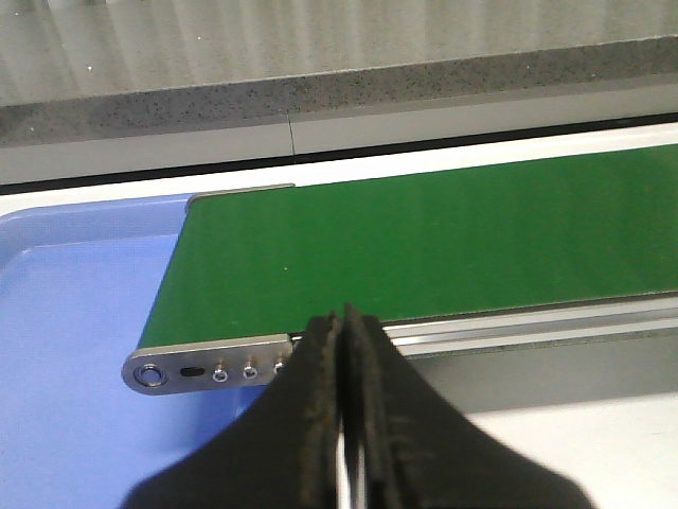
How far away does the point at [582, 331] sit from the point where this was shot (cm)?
Approximately 25 cm.

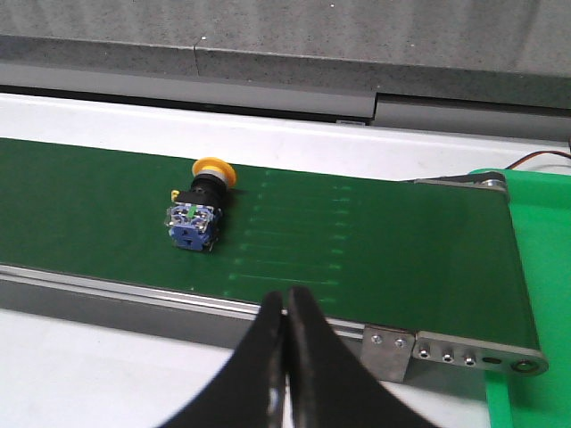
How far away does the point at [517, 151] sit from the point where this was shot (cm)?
Approximately 51 cm.

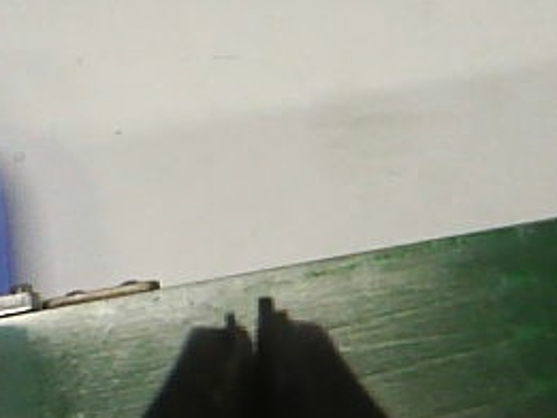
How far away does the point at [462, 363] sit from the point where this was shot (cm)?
Approximately 28 cm.

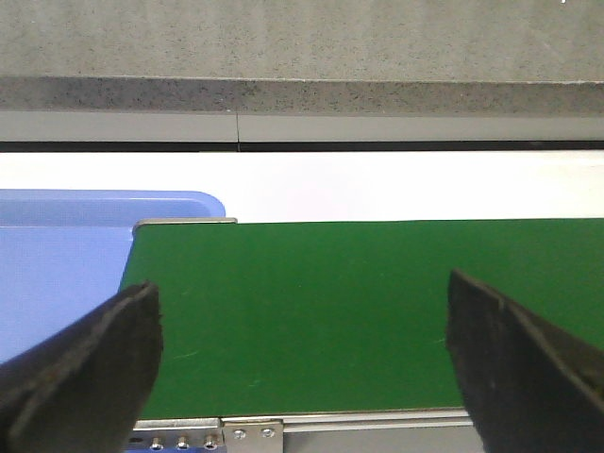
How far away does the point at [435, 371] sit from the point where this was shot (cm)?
Approximately 28 cm.

